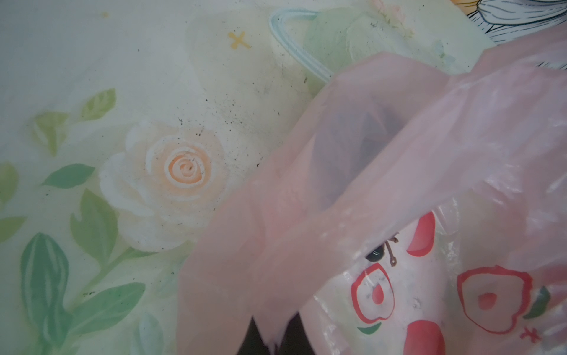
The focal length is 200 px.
Under 3.5 inches from the camera, the point at 53,42? Answer yes or no. No
From where this photo was taken, how far away is the point at 433,305? Roughly 8.2 inches from the viewpoint.
distance from camera to the point at 198,193? Maybe 6.4 inches.
Can you estimate how far the point at 41,30 is from the point at 198,193? 6.6 inches
Estimate the camera's range to the point at 115,50. Its depth is about 6.6 inches.
Can you tell how far the point at 41,30 is from the camera? The depth is 6.1 inches.
What's the distance from my viewpoint to the point at 215,40? Close to 7.7 inches.
Depth to the point at 220,53, please. Somewhere near 7.7 inches.
